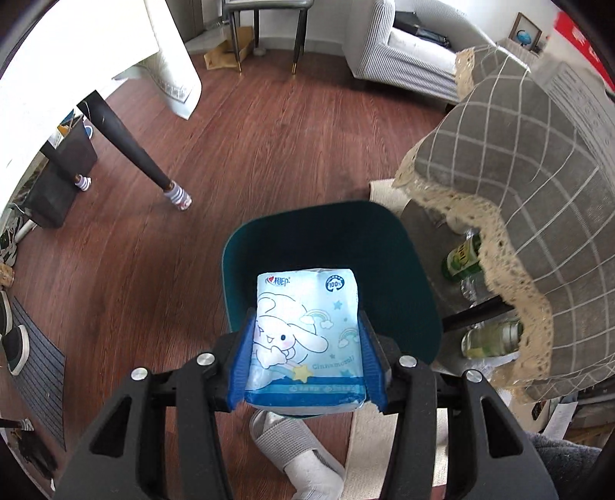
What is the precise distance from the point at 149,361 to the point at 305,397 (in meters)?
0.539

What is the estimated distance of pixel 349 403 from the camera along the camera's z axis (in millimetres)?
84

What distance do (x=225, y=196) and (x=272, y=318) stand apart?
0.573 meters

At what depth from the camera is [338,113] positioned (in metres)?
0.807

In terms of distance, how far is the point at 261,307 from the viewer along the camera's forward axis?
0.379ft

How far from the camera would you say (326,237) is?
347 millimetres

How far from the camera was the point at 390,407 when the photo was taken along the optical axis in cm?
6.1

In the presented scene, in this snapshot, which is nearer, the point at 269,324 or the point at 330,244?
the point at 269,324

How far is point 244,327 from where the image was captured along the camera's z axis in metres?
0.099

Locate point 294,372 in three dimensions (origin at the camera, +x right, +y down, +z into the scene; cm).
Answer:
(-0.5, 5.0, 9.3)

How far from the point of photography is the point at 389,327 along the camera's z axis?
1.124 feet

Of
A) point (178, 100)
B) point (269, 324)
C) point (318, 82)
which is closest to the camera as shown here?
point (269, 324)

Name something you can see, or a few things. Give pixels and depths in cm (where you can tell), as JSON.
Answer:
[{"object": "light blue tissue pack", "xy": [305, 339], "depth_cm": 10.5}, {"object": "slipper", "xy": [296, 450], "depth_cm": 32.3}, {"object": "open dark teal trash bin", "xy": [407, 246], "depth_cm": 27.4}, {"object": "grey checked cloth", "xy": [530, 200]}]

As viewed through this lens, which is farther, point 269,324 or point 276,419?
point 276,419

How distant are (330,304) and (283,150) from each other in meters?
0.683

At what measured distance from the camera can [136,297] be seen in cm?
48.0

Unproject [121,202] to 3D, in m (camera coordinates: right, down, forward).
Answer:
(-0.596, -0.169, 0.580)

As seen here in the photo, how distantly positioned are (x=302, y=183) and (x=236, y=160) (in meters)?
0.221
